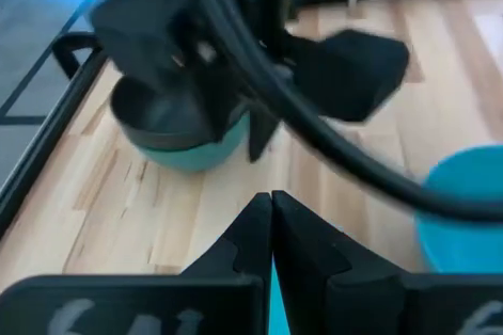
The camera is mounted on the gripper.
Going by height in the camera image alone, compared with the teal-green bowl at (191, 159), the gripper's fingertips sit lower.
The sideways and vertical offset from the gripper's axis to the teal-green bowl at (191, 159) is 56 millimetres to the left and 77 millimetres down.
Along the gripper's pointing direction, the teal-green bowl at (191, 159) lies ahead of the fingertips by 230 millimetres.
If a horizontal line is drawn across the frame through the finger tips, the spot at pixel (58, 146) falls above it.
